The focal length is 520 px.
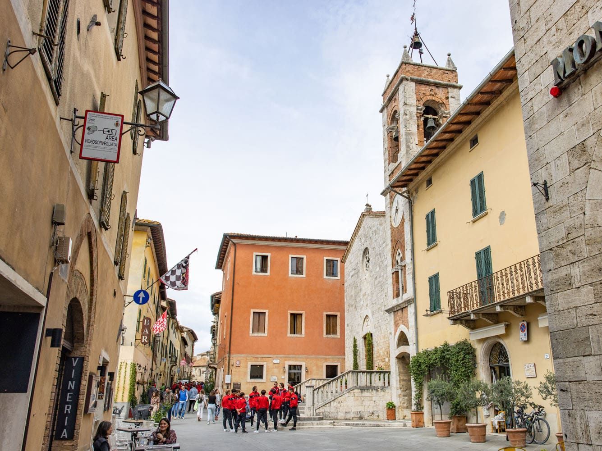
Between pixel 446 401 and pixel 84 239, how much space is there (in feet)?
40.0

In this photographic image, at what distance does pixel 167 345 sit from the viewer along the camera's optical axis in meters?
46.8

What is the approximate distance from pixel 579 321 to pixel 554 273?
66 cm

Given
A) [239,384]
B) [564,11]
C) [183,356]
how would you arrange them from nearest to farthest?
1. [564,11]
2. [239,384]
3. [183,356]

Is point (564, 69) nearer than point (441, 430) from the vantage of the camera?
Yes

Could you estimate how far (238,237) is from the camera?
35166 mm

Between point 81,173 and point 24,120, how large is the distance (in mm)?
2866

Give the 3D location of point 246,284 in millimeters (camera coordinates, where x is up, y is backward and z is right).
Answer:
(-3877, -34593, -3571)

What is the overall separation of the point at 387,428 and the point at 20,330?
51.9 ft

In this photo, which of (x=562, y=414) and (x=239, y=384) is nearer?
(x=562, y=414)

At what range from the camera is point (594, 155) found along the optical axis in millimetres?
5621

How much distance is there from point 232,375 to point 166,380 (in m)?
20.6

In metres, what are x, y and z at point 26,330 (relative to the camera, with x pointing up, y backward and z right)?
(-1.08, -5.42, -2.82)

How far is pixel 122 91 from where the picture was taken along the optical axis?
34.5 feet

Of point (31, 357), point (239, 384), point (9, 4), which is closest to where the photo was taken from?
point (9, 4)

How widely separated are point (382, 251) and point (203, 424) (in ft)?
36.8

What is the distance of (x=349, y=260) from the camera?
32.2m

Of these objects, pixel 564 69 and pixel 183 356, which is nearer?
pixel 564 69

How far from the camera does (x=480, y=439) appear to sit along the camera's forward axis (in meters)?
13.1

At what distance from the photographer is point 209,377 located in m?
50.0

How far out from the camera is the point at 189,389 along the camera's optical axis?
1190 inches

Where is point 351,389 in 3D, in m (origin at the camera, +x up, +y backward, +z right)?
(-6.68, -21.28, 2.06)

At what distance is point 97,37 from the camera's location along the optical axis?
7.75m
